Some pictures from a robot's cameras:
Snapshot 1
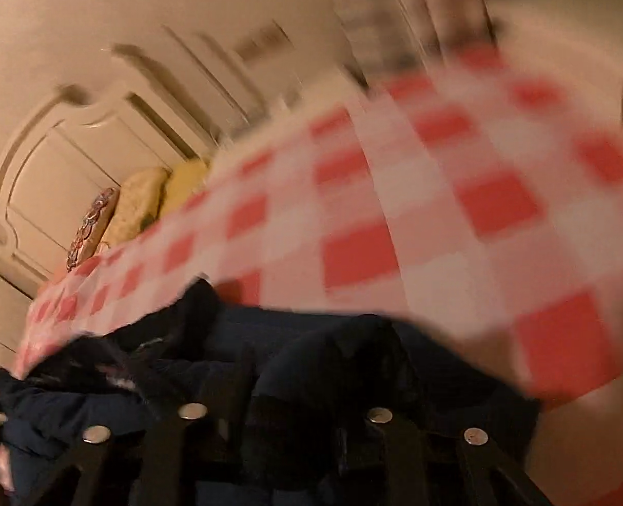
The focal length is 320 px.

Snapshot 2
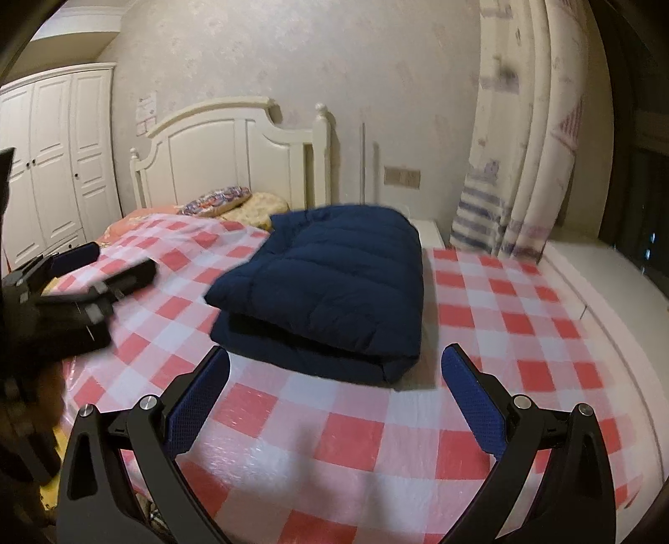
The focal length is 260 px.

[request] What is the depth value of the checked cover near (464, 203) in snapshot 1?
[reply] around 8 inches
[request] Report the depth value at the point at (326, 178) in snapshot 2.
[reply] around 47 inches
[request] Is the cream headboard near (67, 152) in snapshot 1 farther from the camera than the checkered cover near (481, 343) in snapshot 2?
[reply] yes
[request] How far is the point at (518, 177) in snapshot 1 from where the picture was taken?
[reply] around 7 inches
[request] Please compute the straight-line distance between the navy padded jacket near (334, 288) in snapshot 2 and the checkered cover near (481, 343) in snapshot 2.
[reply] around 9 inches
